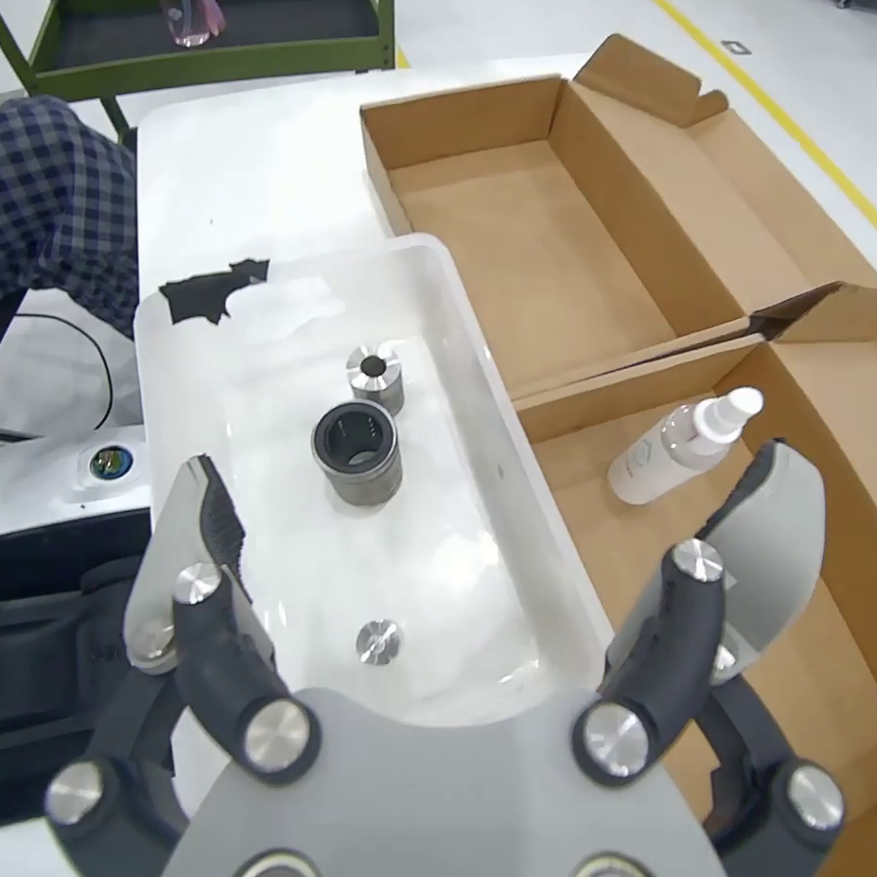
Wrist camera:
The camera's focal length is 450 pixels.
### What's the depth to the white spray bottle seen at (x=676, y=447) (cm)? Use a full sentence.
Relative to the camera, the white spray bottle seen at (x=676, y=447) sits at a depth of 25.1 centimetres.

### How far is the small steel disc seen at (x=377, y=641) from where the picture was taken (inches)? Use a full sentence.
In this image, the depth of the small steel disc seen at (x=377, y=641) is roughly 10.0 inches.

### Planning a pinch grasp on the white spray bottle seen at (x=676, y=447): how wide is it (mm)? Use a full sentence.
A grasp on the white spray bottle seen at (x=676, y=447) requires a jaw opening of about 40 millimetres.

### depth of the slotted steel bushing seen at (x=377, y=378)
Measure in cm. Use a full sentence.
The distance between the lens and the slotted steel bushing seen at (x=377, y=378) is 30.9 centimetres.

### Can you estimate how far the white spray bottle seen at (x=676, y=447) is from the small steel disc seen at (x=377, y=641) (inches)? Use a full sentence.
In the real scene, the small steel disc seen at (x=377, y=641) and the white spray bottle seen at (x=676, y=447) are separated by 7.9 inches, point to point.

